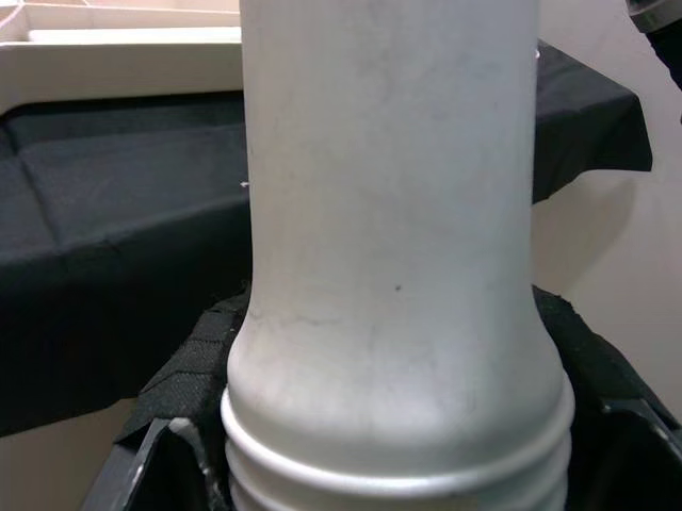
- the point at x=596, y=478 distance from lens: 2.4 in
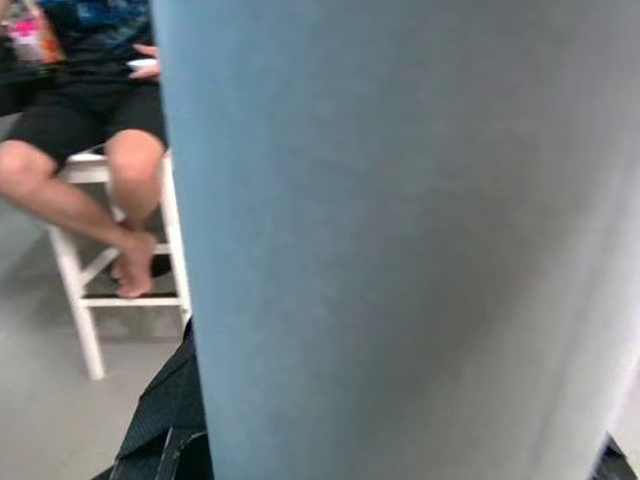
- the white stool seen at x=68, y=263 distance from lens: 43.5 in
